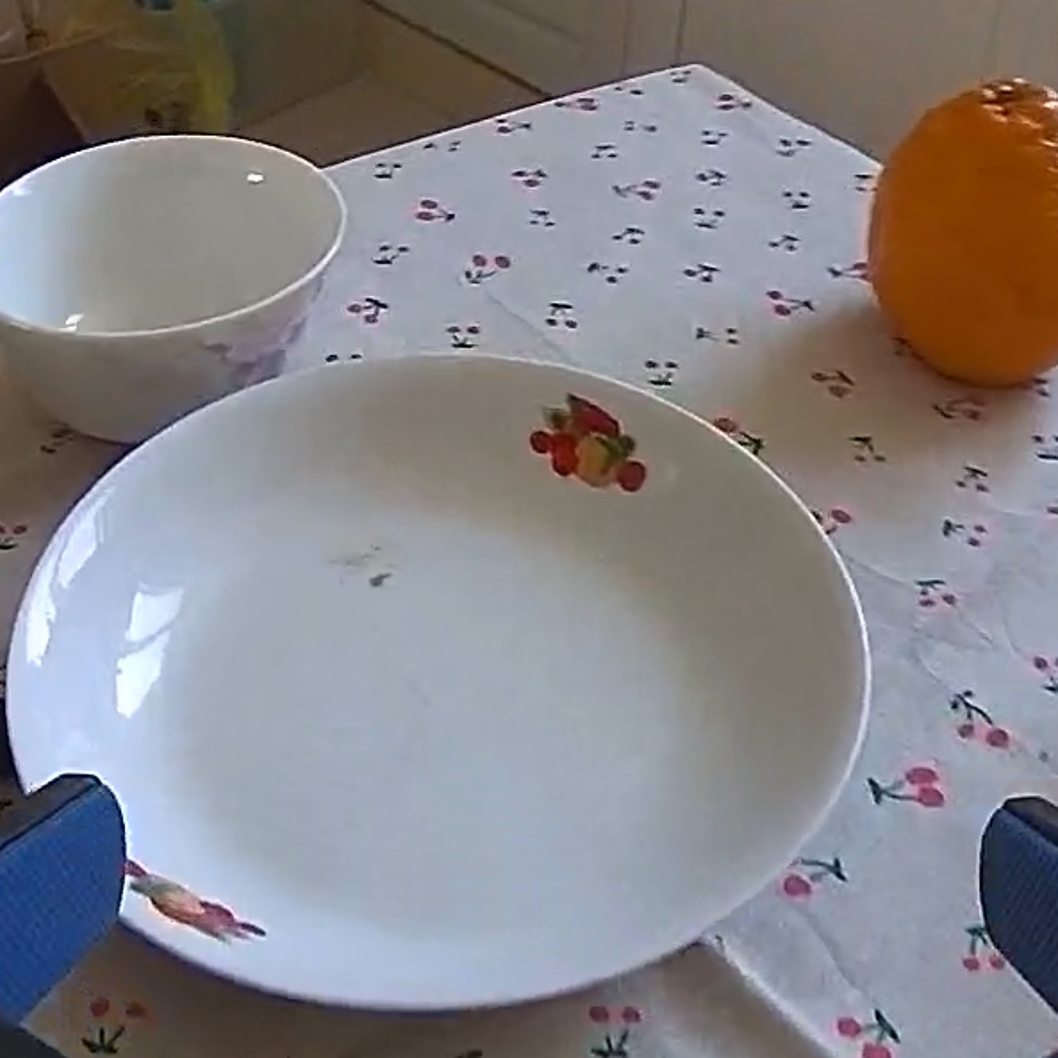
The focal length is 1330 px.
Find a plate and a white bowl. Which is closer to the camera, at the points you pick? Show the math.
Plate: at (457, 678), depth ≈ 31.3 cm
White bowl: at (150, 275), depth ≈ 40.2 cm
Depths: 31.3 < 40.2
Closer to the camera: plate
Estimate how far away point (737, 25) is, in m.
1.317
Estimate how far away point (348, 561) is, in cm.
33.6
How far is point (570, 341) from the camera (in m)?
0.418
